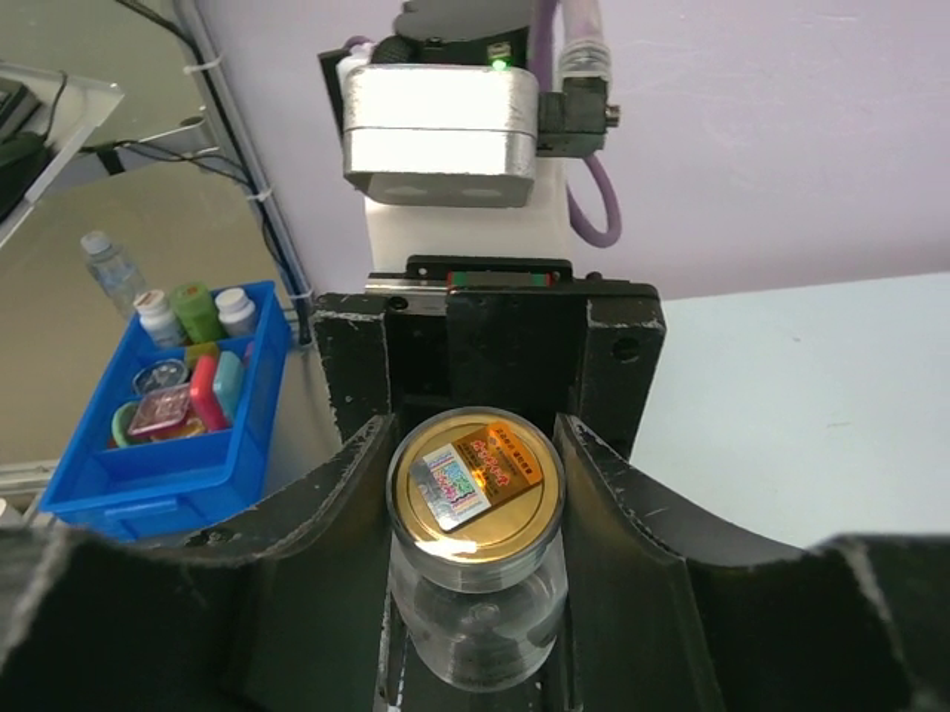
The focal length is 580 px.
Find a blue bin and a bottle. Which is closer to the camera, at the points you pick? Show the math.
Blue bin: pixel (134, 493), depth ≈ 57.2 cm
Bottle: pixel (110, 266), depth ≈ 79.6 cm
Compare the depths: 57.2 < 79.6
Answer: blue bin
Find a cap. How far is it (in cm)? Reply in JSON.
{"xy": [97, 241], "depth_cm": 77.3}
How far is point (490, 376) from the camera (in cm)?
18.7
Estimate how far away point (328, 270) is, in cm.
82.2
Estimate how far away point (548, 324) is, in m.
0.174
